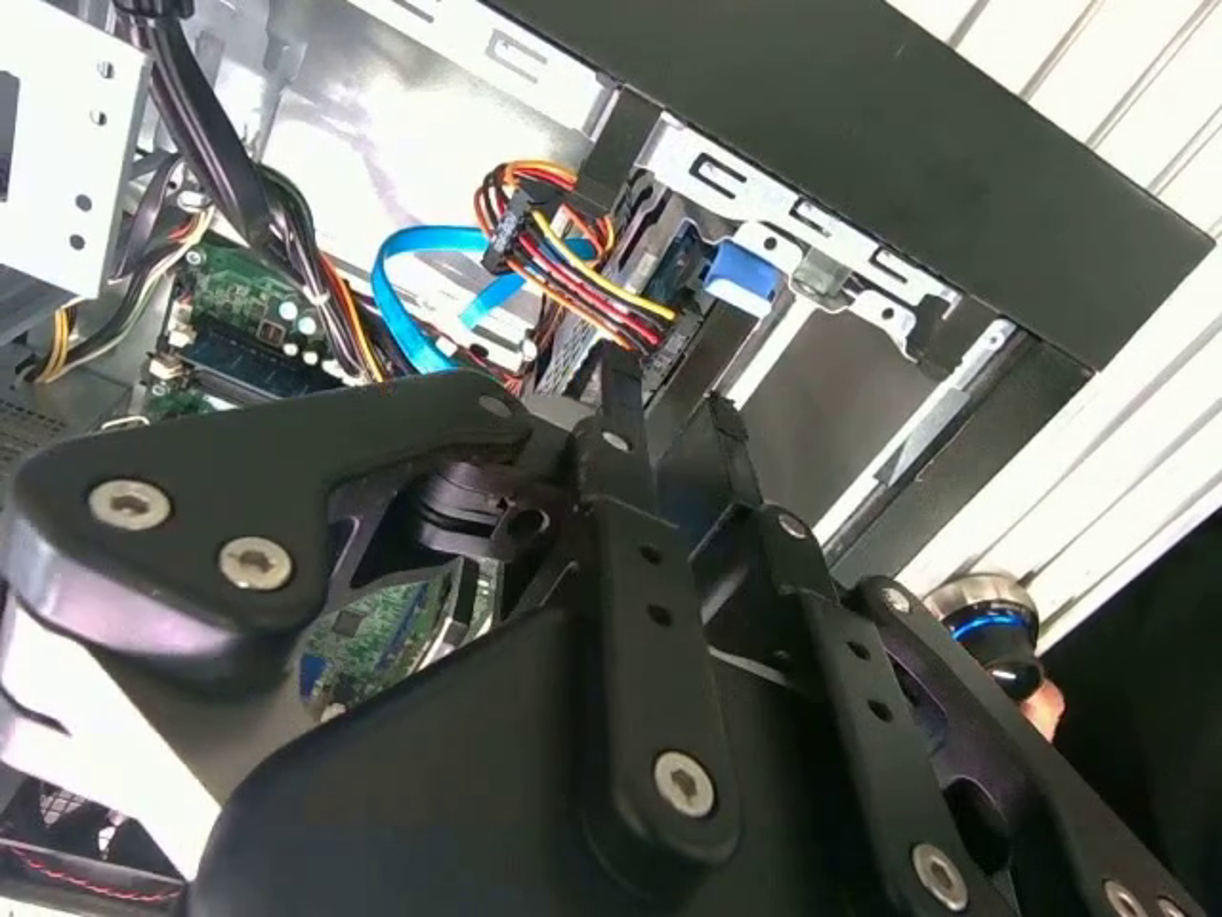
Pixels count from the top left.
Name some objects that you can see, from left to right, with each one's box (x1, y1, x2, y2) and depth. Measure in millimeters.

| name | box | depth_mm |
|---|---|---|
| silver metal bracket | [0, 0, 149, 298] | 155 |
| multicolored wire bundle | [27, 210, 214, 384] | 324 |
| black cable bundle | [111, 155, 181, 279] | 246 |
| black cable bundle | [115, 0, 273, 250] | 191 |
| green circuit board | [143, 384, 214, 422] | 356 |
| green circuit board | [187, 245, 306, 334] | 328 |
| multicolored wire bundle | [258, 166, 390, 382] | 279 |
| green circuit board | [304, 573, 451, 713] | 449 |
| blue flat cable | [370, 225, 594, 374] | 176 |
| multicolored wire bundle | [474, 160, 676, 352] | 182 |

